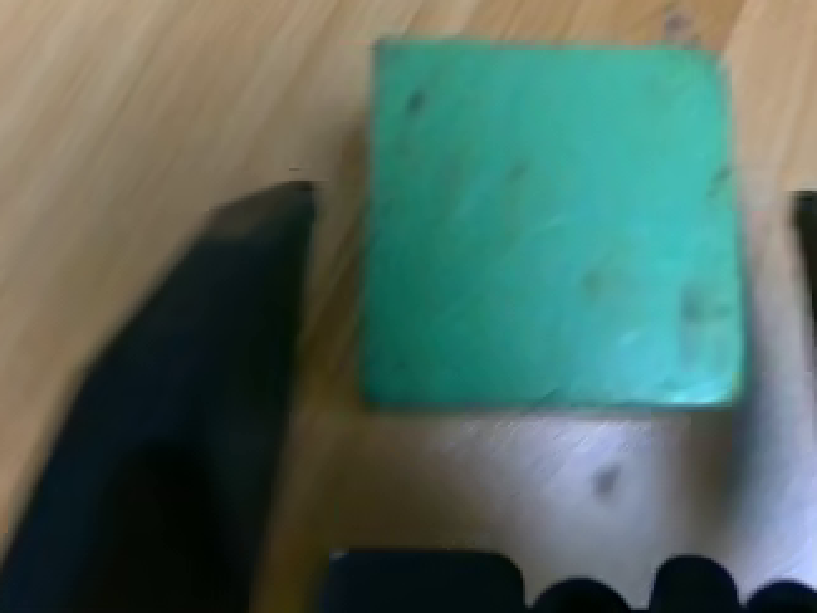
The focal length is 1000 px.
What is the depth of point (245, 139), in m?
0.15
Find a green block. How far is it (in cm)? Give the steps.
Position in the image: (554, 247)
Opposite edges: (368, 223), (737, 223)
Apparent size = 737 - 368 = 369 px
Actual size ≈ 3.9 cm
Depth = focal length × actual size / apparent size = 1000 × 3.9 / 369 = 10.6 cm
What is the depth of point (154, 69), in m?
0.15
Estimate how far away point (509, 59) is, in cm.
11.1
